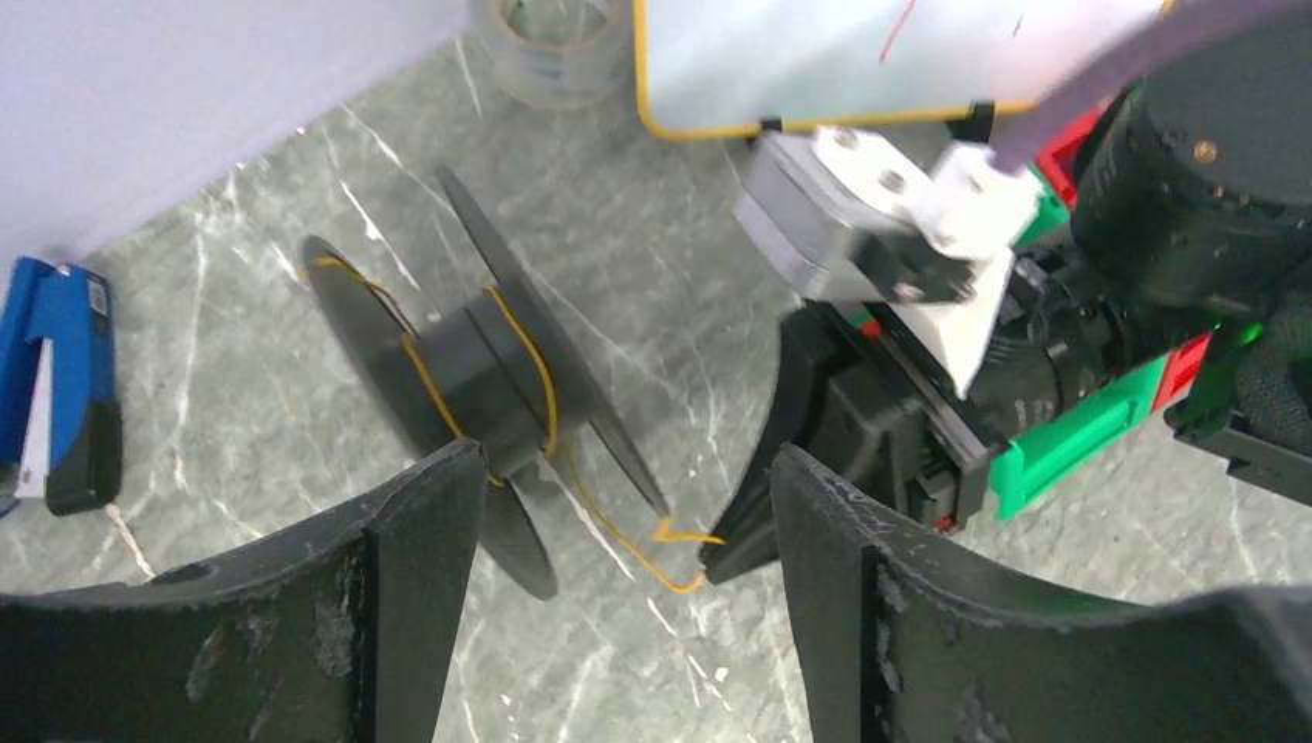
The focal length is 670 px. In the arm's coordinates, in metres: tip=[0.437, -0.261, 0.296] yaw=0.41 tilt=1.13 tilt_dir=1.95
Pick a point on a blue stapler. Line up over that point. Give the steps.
Blue stapler: pixel (61, 418)
Where the gripper would land: (612, 511)
Error right in the picture ~ -0.317 m
Error up in the picture ~ 0.045 m
Picture right, in the arm's axes = (cos(yaw), sin(yaw)) = (cos(0.41), sin(0.41)) = (0.917, 0.399)
Picture up, in the arm's axes = (-sin(yaw), cos(yaw)) = (-0.399, 0.917)
Move = error right * picture right + error up * picture up = -0.317 * (0.917, 0.399) + 0.045 * (-0.399, 0.917) = (-0.309, -0.085) m
New position = tip + move = (0.437, -0.261) + (-0.309, -0.085) = (0.128, -0.346) m
Length of the move = sqrt((-0.309)**2 + (-0.085)**2) = 0.320 m
Lined up already (within 0.02 m)? 0.320 >= 0.02, so no
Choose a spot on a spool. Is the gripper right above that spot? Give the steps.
Spool: pixel (471, 349)
Where the gripper would land: (612, 511)
Error right in the picture ~ -0.064 m
Error up in the picture ~ 0.062 m
Picture right, in the arm's axes = (cos(yaw), sin(yaw)) = (cos(0.41), sin(0.41)) = (0.917, 0.399)
Picture up, in the arm's axes = (-sin(yaw), cos(yaw)) = (-0.399, 0.917)
Move = error right * picture right + error up * picture up = -0.064 * (0.917, 0.399) + 0.062 * (-0.399, 0.917) = (-0.083, 0.031) m
New position = tip + move = (0.437, -0.261) + (-0.083, 0.031) = (0.354, -0.230) m
Length of the move = sqrt((-0.083)**2 + 0.031**2) = 0.089 m
Lined up (within 0.02 m)? 0.089 >= 0.02, so no
